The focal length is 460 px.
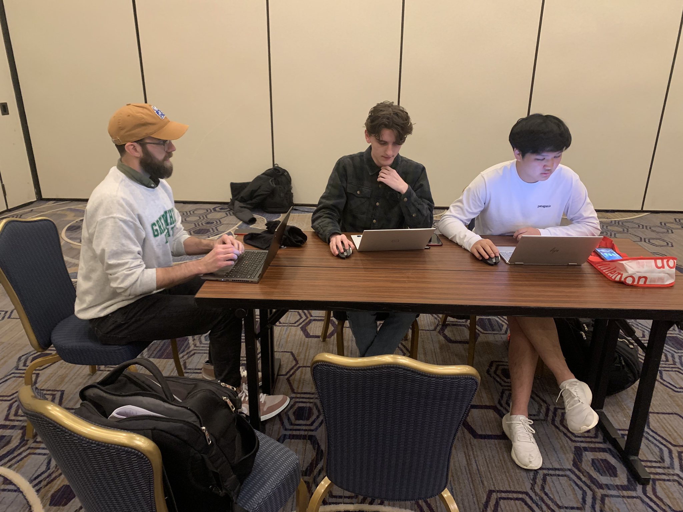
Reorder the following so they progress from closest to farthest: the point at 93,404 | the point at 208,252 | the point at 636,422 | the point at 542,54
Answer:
1. the point at 93,404
2. the point at 636,422
3. the point at 208,252
4. the point at 542,54

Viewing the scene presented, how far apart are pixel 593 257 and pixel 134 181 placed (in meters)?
1.78

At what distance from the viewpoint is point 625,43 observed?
419cm

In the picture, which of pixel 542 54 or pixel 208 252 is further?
pixel 542 54

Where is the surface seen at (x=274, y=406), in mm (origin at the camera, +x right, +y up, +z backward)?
(-282, -639, -1949)

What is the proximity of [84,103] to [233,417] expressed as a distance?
453 centimetres

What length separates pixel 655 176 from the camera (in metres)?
4.61

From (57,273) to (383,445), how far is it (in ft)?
4.68

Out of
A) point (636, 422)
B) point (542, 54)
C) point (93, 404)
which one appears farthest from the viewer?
point (542, 54)

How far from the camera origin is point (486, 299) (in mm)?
1462

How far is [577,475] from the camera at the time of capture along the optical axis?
5.48ft

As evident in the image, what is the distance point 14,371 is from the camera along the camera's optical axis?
2.20 metres

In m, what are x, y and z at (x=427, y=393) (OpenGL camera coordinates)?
(0.19, -0.30, -1.00)

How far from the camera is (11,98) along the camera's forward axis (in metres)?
4.48

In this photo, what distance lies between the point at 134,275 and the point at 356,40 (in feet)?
11.5

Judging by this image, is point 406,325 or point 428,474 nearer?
point 428,474

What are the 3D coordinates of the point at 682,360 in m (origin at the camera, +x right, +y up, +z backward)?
(1.75, -0.53, -2.36)

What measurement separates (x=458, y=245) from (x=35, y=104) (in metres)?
4.66

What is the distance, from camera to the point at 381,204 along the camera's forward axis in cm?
213

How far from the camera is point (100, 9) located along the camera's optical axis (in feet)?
14.0

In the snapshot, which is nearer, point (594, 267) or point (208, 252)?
point (594, 267)

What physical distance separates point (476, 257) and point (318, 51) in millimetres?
3282

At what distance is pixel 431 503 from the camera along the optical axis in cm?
155
